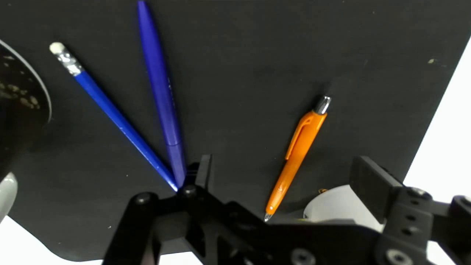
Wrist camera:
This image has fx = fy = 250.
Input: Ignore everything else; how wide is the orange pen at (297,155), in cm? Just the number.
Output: 1.4
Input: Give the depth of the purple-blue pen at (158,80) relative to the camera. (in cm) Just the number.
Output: 14.6
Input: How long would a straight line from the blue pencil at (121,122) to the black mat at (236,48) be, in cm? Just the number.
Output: 8.8
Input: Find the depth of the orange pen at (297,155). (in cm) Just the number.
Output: 19.1
